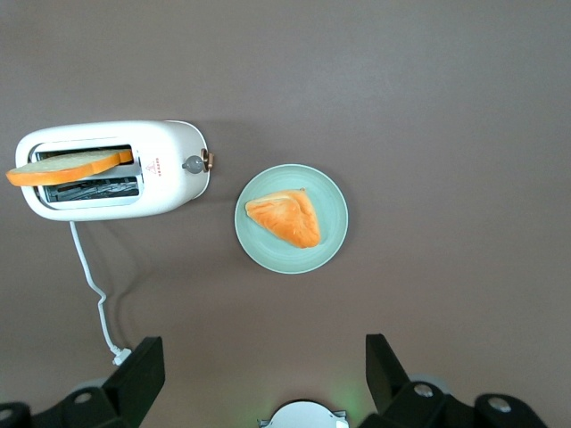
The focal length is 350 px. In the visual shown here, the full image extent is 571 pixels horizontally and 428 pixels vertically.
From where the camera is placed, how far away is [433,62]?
56.9 centimetres

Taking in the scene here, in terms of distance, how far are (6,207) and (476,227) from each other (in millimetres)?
866

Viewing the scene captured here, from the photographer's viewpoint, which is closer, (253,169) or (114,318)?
(253,169)

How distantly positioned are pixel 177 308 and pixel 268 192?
294mm

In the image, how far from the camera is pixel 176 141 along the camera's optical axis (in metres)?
0.457

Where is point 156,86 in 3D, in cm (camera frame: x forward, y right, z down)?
(58.0, -22.5, -21.9)

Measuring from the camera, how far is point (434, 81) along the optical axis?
22.67 inches

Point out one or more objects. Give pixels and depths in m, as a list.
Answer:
- plate (332, 234): 0.623 m

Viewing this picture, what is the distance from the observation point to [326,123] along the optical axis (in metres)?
0.592

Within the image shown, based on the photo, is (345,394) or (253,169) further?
(345,394)

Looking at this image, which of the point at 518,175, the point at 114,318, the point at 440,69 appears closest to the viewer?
the point at 440,69

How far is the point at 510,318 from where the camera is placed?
2.194 feet

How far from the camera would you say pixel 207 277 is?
653mm

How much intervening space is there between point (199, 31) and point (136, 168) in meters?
0.269

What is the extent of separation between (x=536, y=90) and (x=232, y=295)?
0.649m

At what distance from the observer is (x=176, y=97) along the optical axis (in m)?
0.584

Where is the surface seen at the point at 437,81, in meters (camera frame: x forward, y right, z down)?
(0.576, 0.250, -0.225)

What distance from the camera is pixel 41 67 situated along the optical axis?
0.575m
